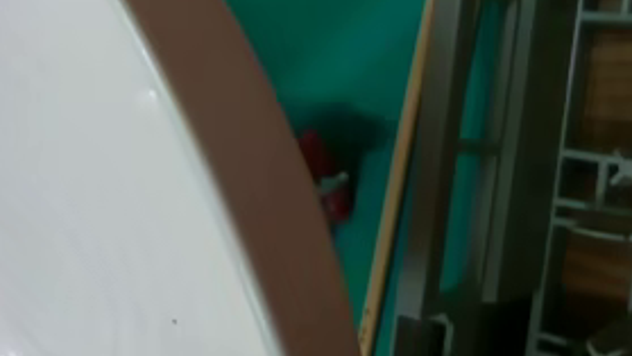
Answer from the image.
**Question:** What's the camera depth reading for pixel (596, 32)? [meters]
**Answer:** 0.281 m

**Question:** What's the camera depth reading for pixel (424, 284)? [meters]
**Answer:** 0.222 m

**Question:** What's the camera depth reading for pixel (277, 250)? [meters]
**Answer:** 0.073 m

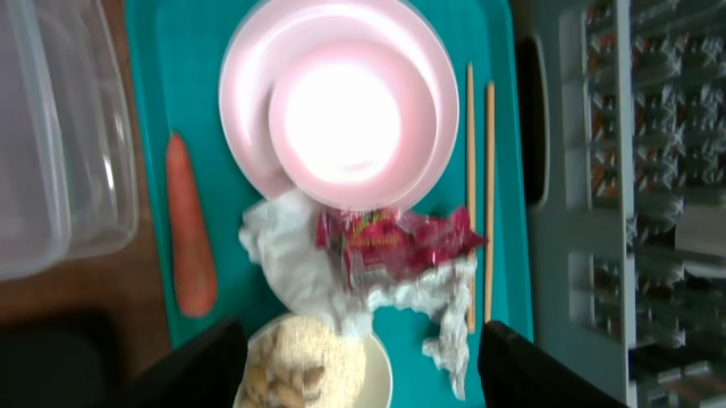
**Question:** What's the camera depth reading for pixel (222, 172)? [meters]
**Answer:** 0.280 m

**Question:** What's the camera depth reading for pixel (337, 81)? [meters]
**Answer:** 0.295 m

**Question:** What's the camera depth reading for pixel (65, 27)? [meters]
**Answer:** 0.248 m

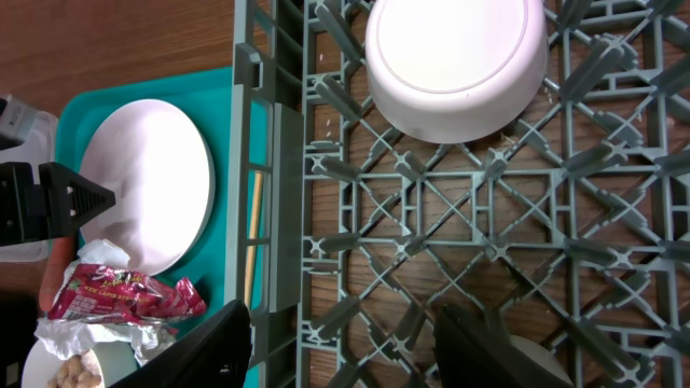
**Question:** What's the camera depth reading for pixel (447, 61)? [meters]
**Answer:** 0.192 m

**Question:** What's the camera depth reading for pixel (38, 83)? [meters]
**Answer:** 0.474 m

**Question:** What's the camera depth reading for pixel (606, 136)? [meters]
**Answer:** 0.234 m

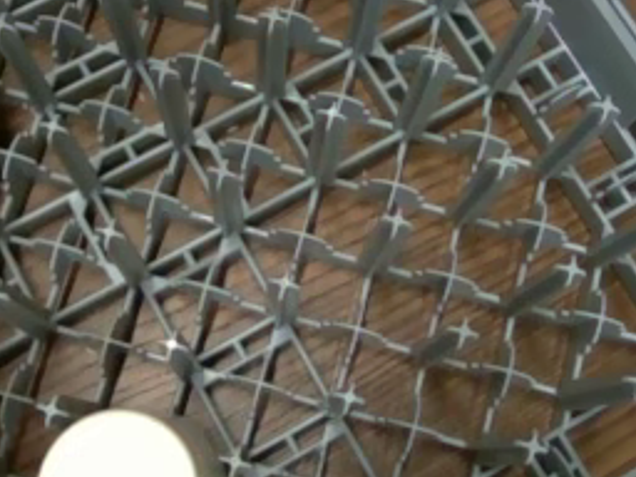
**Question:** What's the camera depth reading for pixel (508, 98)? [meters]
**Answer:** 0.438 m

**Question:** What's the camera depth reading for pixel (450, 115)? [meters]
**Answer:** 0.437 m

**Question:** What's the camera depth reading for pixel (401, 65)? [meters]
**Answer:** 0.436 m

